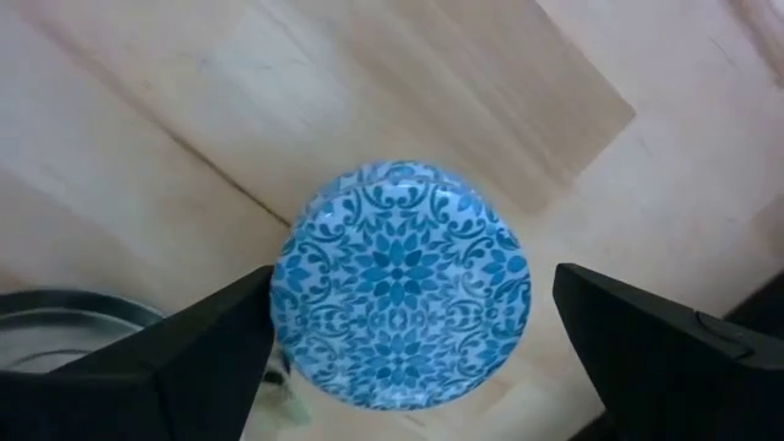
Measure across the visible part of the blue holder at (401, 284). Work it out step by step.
Real size ≈ 5.7 cm
Edge pixels: (306, 377), (486, 206)
Size in the image = √((486 − 306)² + (377 − 206)²) = 248 px
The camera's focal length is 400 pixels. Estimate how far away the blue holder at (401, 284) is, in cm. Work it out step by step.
Depth = focal length × real size ÷ size in the image = 400 × 5.7 ÷ 248 = 9.2 cm
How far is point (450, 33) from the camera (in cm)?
10.7
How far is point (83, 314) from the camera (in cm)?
12.5
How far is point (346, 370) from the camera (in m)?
0.093
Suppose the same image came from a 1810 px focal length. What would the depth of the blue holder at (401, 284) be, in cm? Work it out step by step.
Depth = focal length × real size ÷ size in the image = 1810 × 5.7 ÷ 248 = 41.6 cm
